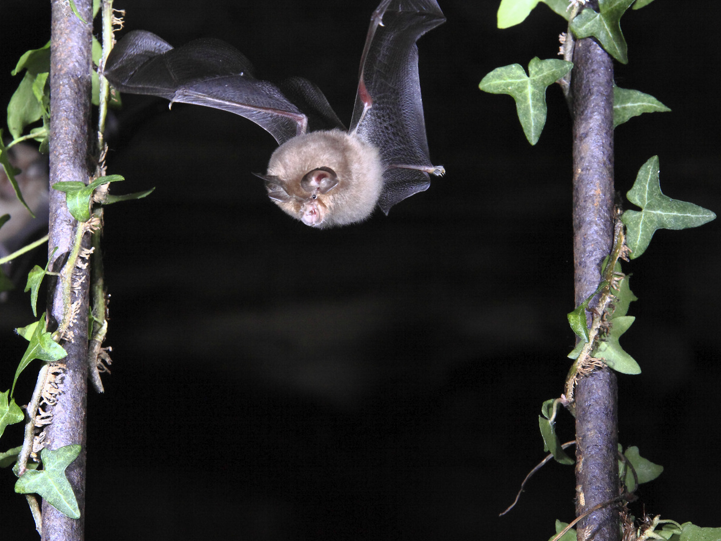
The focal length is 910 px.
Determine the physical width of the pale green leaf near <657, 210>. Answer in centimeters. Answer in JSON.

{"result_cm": 3.4}

